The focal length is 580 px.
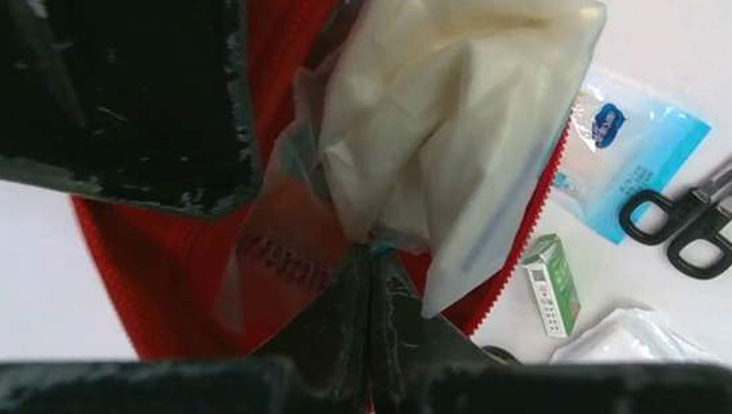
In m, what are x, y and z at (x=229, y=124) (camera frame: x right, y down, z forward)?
(-0.022, -0.013, 0.093)

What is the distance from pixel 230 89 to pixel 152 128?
0.013 metres

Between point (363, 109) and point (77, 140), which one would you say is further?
point (363, 109)

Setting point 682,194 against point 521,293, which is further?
point 521,293

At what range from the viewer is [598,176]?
333 mm

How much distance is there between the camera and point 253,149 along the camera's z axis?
3.92 inches

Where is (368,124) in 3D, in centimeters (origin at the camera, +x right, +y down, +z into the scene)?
(0.0, -1.9, 13.1)

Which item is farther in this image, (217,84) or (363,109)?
(363,109)

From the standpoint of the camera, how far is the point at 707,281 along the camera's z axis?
13.07 inches

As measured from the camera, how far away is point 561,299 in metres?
0.364

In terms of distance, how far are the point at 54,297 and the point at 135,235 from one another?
1.883 feet

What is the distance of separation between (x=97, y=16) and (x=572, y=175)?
31.4cm

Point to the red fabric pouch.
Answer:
[160,276]

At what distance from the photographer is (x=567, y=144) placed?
329 mm

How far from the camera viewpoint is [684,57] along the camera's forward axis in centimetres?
28.5

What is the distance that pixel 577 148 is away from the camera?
12.87 inches

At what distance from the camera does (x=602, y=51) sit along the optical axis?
30.8cm

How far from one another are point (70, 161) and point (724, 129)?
31.0cm
